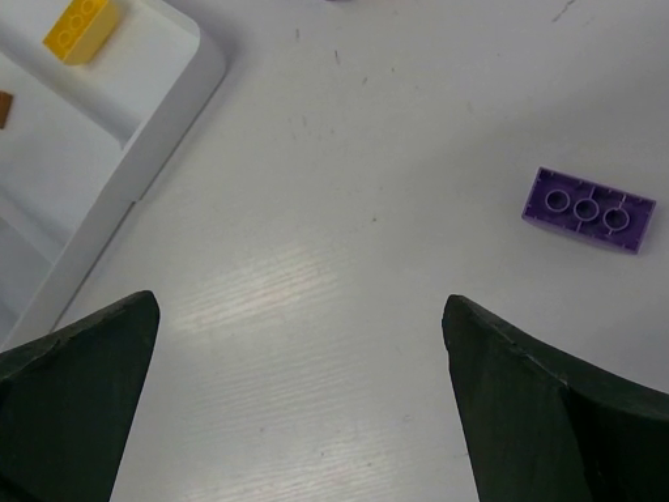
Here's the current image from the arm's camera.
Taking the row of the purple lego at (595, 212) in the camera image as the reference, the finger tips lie below it.
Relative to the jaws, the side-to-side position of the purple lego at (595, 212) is 16.4 centimeters to the right.
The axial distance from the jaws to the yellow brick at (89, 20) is 31.3 centimeters.
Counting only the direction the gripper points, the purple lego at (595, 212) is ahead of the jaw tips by 12.1 centimeters.
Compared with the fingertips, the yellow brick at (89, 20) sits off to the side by 17.8 centimeters to the left.
